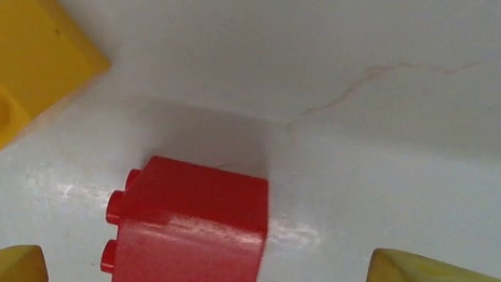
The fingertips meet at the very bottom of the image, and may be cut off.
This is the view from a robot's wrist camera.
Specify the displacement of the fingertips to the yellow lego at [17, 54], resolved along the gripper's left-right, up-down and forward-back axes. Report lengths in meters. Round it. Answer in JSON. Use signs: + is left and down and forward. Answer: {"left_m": 0.05, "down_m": -0.04, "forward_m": 0.04}
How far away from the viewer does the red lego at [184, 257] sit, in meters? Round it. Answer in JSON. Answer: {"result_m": 0.11}
